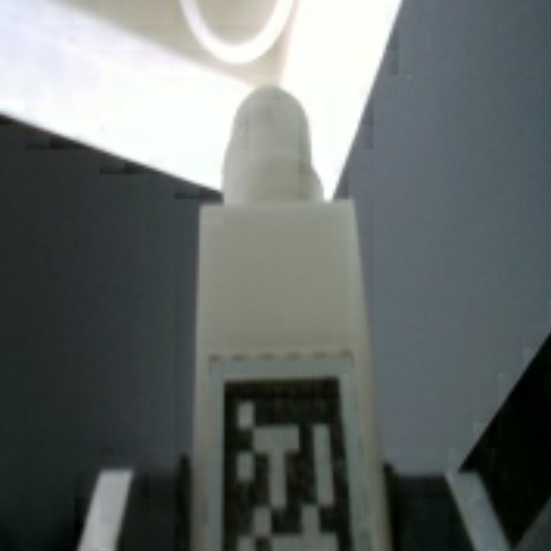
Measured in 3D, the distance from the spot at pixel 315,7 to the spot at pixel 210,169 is 4.3 cm.
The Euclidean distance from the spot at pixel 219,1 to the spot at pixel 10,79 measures 5.9 cm.
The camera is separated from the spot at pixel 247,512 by 7.2 cm.
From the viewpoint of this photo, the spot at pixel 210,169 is 15.3 cm away.
